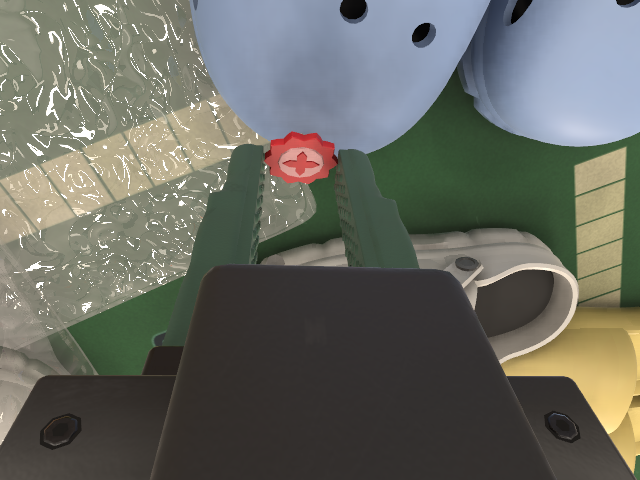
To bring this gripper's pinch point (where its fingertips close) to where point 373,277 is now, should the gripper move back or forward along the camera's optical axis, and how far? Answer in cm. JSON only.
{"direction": "back", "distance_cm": 11.6}

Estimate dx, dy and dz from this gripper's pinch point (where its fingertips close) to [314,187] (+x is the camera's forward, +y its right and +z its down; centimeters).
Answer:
(11.0, 0.4, -0.6)

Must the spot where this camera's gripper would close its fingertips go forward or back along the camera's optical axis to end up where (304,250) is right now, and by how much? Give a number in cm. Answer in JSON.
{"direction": "forward", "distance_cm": 11.5}

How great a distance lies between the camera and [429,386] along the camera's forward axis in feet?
0.126

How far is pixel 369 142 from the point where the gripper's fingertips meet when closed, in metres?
0.045

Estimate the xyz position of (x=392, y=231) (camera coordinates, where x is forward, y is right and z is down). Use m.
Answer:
(0.117, 0.020, -0.002)

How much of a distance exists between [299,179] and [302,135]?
2.2 cm

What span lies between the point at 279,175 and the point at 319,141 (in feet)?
0.078

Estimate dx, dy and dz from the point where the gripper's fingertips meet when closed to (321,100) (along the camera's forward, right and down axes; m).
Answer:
(0.008, 0.008, -0.028)

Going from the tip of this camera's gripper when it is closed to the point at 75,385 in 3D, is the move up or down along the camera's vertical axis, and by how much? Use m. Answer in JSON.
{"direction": "down", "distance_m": 0.048}

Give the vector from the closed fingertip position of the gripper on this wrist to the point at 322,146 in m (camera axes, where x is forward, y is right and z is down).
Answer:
(-0.014, 0.008, -0.005)

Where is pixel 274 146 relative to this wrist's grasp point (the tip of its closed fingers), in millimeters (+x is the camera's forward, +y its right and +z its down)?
(-15, -8, -5)

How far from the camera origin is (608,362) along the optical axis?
31.1cm

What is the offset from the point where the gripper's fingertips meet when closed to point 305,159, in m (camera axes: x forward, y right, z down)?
(-0.009, 0.002, -0.001)

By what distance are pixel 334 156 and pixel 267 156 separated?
0.025 meters

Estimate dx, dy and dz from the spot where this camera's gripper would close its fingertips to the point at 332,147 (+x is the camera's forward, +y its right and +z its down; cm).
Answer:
(-1.2, 1.2, -0.5)

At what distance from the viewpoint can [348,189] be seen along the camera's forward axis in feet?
0.448

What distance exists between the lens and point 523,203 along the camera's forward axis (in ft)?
0.995

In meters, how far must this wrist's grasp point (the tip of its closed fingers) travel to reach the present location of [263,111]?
0.034

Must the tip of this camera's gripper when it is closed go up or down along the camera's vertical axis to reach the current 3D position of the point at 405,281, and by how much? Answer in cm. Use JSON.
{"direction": "down", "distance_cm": 3.3}
